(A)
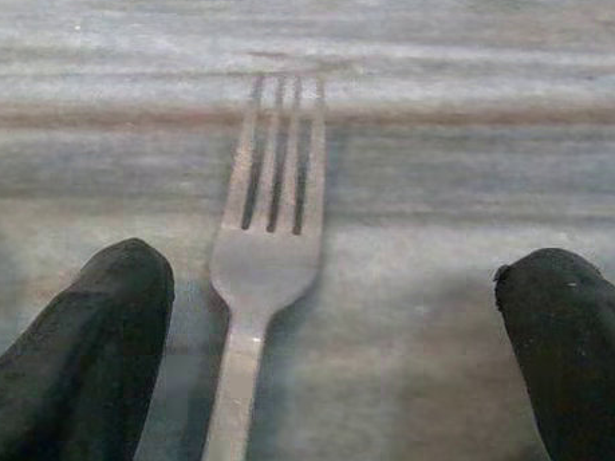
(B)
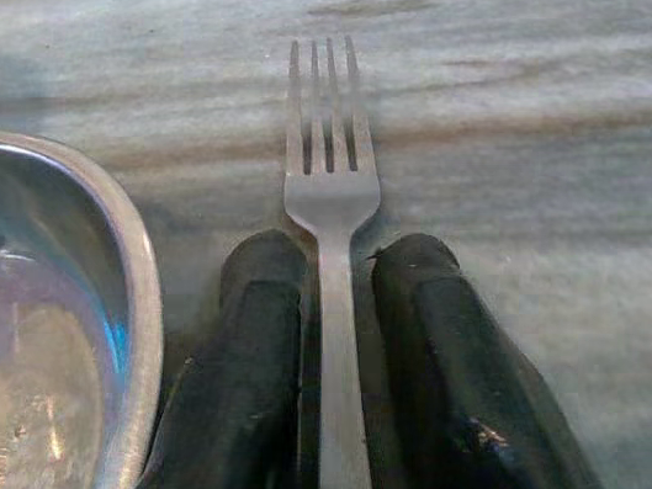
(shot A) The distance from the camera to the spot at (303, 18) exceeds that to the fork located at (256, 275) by 2.6 inches.
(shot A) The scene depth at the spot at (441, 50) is 6.6 inches.
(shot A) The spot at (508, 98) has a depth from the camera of 6.0 inches.
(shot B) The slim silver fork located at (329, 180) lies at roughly 4.8 inches from the camera.
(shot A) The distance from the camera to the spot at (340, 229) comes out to 4.7 inches.
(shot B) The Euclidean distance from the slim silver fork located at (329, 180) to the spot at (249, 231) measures 1.0 inches.
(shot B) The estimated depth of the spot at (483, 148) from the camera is 4.8 inches.
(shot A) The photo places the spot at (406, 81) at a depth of 6.1 inches.
